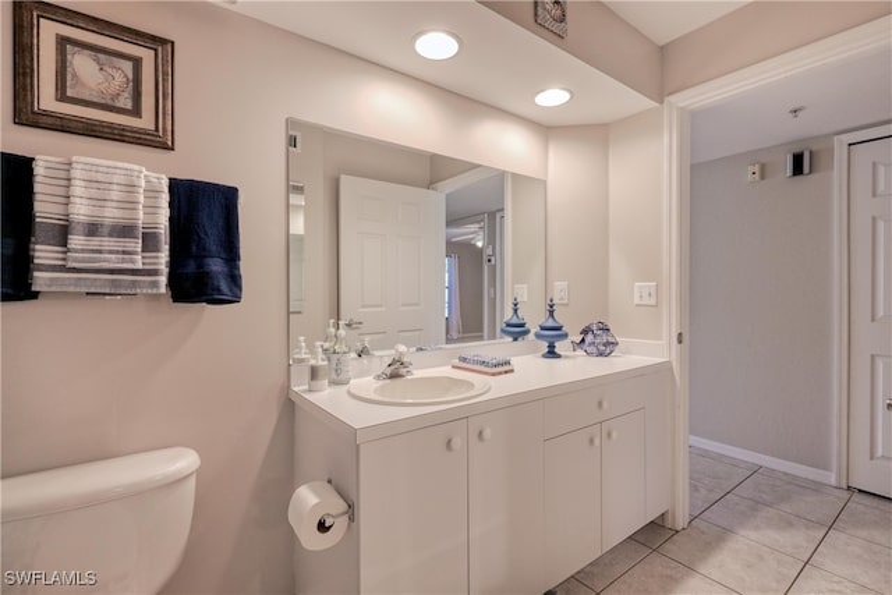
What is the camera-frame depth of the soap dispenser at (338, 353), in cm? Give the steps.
Opposite edges: (339, 321), (339, 384)
Physical size across the view ≈ 23.1 cm
Size in pixels = 384 − 321 = 63 px
Focal length ≈ 410 px
Depth = focal length × physical size ÷ size in pixels = 410 × 23.1 ÷ 63 = 150.3 cm
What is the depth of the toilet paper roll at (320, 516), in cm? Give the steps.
Opposite edges: (320, 480), (320, 551)
Physical size across the view ≈ 18.6 cm
Size in pixels = 551 − 480 = 71 px
Depth = focal length × physical size ÷ size in pixels = 410 × 18.6 ÷ 71 = 107.4 cm
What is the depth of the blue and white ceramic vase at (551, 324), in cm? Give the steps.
Opposite edges: (552, 297), (557, 358)
Physical size across the view ≈ 31.4 cm
Size in pixels = √((557 − 552)² + (358 − 297)²) = 61 px
Depth = focal length × physical size ÷ size in pixels = 410 × 31.4 ÷ 61 = 211.0 cm
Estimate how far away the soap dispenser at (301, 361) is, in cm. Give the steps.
Opposite edges: (303, 335), (297, 387)
Physical size across the view ≈ 18.5 cm
Size in pixels = √((303 − 297)² + (387 − 335)²) = 52 px
Depth = focal length × physical size ÷ size in pixels = 410 × 18.5 ÷ 52 = 145.9 cm
